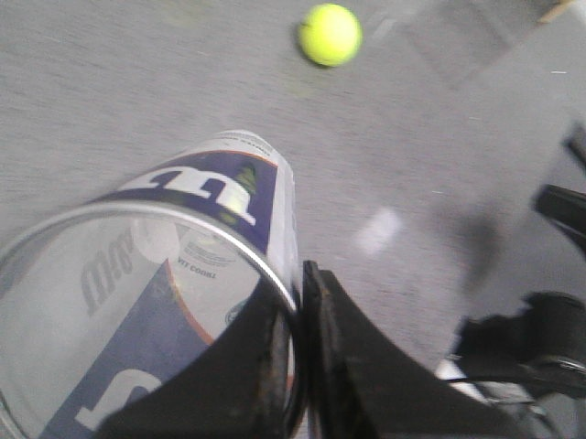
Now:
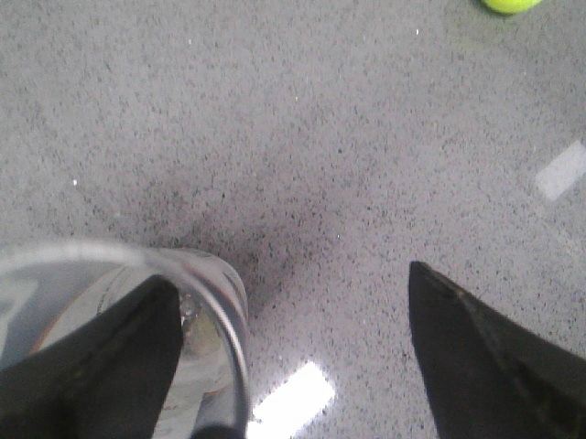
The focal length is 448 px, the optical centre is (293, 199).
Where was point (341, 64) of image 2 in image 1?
[199, 82]
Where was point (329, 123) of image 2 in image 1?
[190, 126]
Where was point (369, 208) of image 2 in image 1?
hidden
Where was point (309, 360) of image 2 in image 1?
hidden
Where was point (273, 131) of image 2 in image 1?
[139, 127]
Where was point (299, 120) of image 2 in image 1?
[163, 121]
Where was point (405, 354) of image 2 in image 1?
hidden
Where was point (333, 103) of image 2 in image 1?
[194, 112]
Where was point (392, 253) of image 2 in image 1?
hidden
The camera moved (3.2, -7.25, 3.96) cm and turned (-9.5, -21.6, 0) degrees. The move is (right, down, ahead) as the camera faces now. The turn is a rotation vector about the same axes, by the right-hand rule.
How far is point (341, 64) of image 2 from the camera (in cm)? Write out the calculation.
Match in image 1: (199, 82)
Lens distortion: small
Without the rotation = (199, 82) rotated by (9.5, 21.6, 0) degrees = (370, -1)
Disparity in y = -1 - 64 = -65 px
Pixels from centre = -1 - 199 = -200 px
Depth = (focal length * move down - pixels from centre * move ahead) / disparity = (448 * (-7.25) - (-200) * 3.96) / (-65) = (-3248 - (-792)) / (-65) = -2456 / (-65) = 37.8 cm
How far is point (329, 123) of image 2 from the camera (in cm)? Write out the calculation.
Match in image 1: (190, 126)
Lens distortion: small
Without the rotation = (190, 126) rotated by (9.5, 21.6, 0) degrees = (361, 48)
Disparity in y = 48 - 123 = -75 px
Pixels from centre = 48 - 199 = -151 px
Depth = (focal length * move down - pixels from centre * move ahead) / disparity = (448 * (-7.25) - (-151) * 3.96) / (-75) = (-3248 - (-597.96)) / (-75) = -2650.04 / (-75) = 35.3 cm
